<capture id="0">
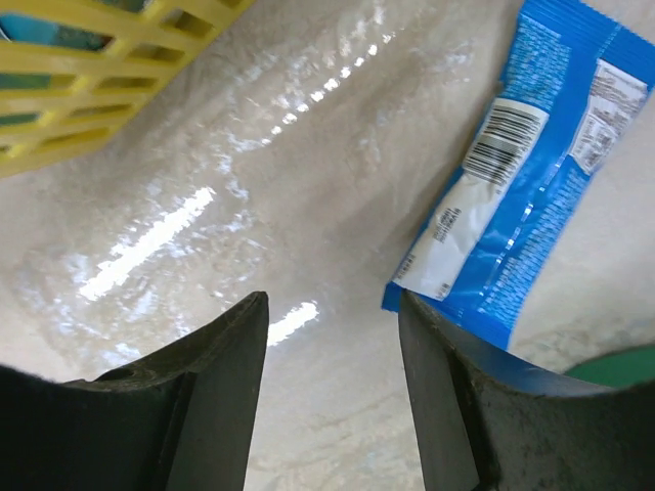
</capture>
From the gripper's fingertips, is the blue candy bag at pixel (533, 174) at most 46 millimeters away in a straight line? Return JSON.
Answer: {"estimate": false}
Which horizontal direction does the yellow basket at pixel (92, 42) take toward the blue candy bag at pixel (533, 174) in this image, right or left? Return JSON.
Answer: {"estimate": "right"}
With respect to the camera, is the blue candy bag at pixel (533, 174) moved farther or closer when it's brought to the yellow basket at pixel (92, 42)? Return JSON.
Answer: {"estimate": "closer"}
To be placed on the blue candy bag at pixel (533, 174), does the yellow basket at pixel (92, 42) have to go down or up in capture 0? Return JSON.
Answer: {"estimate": "down"}
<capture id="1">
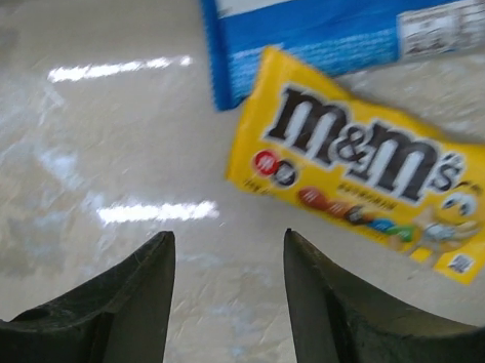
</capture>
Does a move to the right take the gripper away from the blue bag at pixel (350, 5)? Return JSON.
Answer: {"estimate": false}
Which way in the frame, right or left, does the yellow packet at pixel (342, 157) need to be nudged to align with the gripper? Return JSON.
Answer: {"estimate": "left"}
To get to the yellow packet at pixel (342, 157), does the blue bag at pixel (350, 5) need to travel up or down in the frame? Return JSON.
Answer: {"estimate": "down"}
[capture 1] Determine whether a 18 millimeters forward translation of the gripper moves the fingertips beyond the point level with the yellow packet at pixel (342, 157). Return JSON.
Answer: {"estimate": false}
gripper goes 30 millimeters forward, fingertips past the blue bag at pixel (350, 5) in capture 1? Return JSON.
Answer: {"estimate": false}
